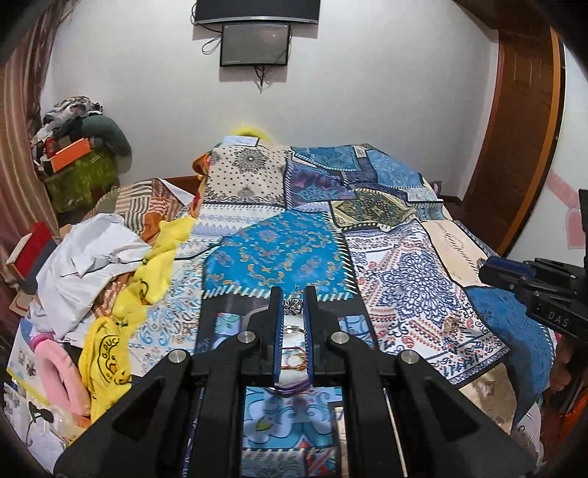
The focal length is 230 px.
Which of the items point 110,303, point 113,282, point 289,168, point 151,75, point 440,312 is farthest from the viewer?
point 151,75

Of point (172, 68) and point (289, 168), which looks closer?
point (289, 168)

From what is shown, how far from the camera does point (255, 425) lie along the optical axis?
161 millimetres

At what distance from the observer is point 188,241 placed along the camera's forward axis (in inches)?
18.68

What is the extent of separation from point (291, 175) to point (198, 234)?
0.325m

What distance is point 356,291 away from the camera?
0.316 m

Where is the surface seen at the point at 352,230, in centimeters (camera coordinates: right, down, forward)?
(11.0, -1.3, 41.7)

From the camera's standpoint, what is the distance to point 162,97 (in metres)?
1.065

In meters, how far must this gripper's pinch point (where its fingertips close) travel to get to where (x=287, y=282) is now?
0.193

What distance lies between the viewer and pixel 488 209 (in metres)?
1.491

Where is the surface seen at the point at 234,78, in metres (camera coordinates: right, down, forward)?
(-0.370, -0.970, 1.100)

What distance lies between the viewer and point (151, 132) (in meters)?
1.190

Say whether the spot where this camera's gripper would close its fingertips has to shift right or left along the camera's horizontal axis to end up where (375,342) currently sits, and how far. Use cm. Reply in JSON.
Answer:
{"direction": "right", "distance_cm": 9.5}

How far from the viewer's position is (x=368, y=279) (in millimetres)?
333

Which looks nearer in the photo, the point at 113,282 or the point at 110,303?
the point at 110,303

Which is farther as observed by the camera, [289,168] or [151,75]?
[151,75]

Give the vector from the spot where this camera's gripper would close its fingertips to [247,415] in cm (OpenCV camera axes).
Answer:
(-4.7, 14.3, 4.0)

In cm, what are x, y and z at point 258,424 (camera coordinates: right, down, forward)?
(-3.6, 18.4, 16.3)

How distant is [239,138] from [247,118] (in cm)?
70.9

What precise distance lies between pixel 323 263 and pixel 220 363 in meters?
0.289

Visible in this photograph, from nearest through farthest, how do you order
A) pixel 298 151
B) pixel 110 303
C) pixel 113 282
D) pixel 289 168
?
pixel 110 303, pixel 113 282, pixel 289 168, pixel 298 151

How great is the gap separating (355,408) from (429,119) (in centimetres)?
199.1

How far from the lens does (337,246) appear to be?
1.244ft

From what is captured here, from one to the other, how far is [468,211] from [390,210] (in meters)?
1.968

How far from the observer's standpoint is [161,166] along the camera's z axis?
1.357 metres

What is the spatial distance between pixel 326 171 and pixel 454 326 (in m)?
0.646

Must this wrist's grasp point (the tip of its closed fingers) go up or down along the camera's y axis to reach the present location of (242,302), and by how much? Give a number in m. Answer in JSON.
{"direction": "down", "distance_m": 0.048}
